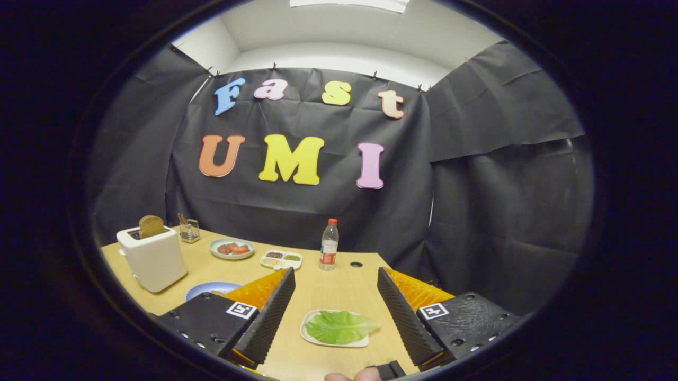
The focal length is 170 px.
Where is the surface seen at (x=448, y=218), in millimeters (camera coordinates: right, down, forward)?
(575, 159, 799)

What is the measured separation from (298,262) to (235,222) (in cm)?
52.1

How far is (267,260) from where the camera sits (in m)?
0.558

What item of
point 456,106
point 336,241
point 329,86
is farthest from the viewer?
point 329,86

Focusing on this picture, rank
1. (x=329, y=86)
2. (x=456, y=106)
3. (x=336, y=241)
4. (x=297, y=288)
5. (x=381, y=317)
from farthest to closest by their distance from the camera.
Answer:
(x=329, y=86), (x=456, y=106), (x=336, y=241), (x=297, y=288), (x=381, y=317)

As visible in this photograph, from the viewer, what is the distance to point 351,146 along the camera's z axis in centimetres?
96.8

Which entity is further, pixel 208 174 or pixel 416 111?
pixel 416 111

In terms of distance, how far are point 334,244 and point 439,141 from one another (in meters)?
0.931

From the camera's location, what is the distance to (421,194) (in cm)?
97.5

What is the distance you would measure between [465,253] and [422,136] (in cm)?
86.1

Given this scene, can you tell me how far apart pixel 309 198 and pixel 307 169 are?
0.620ft

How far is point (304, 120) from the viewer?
0.925m

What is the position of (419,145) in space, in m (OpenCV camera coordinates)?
(0.488, -0.355, 0.990)

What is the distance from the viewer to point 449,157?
0.833 m

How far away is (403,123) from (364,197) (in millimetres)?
623

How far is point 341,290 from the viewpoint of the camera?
0.440 metres

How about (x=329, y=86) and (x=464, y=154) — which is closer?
(x=464, y=154)

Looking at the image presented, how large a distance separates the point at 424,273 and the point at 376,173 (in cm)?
79.1

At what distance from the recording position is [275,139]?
89.6cm

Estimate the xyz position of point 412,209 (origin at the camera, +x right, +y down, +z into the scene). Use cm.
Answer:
(42.0, 11.4, 97.8)

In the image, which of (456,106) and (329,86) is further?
(329,86)

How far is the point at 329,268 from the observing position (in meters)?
0.577

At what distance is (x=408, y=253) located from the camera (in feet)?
3.214
